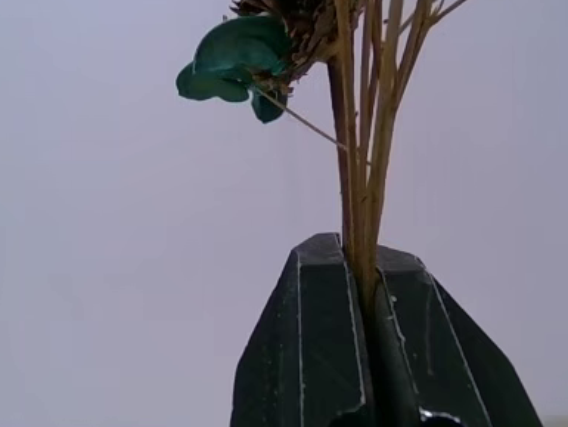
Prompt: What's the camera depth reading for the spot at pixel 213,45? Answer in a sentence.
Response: From where the picture was taken, the spot at pixel 213,45 is about 10.2 cm away.

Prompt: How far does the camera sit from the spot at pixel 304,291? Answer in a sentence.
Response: Measured from the camera, the spot at pixel 304,291 is 7.3 cm away.

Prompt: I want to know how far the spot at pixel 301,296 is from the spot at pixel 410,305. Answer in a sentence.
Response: As the crow flies, the spot at pixel 301,296 to the spot at pixel 410,305 is 1.4 cm.

